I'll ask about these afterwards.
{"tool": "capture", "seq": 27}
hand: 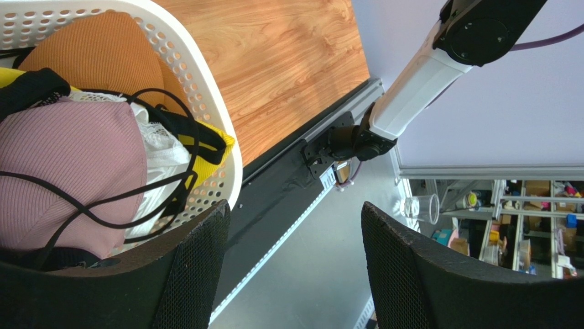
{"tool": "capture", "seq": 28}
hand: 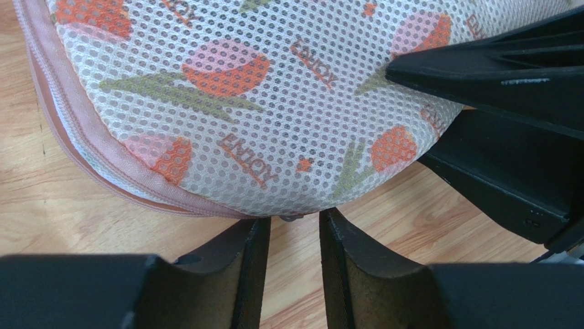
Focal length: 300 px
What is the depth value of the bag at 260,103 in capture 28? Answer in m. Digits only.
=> 0.108
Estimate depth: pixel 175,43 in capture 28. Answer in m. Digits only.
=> 0.100
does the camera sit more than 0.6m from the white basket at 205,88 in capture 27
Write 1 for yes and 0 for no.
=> 0
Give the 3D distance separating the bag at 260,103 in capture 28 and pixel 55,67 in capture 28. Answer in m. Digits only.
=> 0.065
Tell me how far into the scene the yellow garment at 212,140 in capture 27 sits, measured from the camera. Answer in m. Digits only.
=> 0.300
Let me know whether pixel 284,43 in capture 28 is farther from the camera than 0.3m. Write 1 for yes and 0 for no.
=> 0
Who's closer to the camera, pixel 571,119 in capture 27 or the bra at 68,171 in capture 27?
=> bra at 68,171 in capture 27
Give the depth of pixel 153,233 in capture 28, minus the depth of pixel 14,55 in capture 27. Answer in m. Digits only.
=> -0.099
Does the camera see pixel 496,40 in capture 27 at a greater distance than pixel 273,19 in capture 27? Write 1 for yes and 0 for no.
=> 0
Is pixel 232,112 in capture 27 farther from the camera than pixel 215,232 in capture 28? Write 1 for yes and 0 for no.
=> 1
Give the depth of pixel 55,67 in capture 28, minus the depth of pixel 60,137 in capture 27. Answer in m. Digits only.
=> -0.105
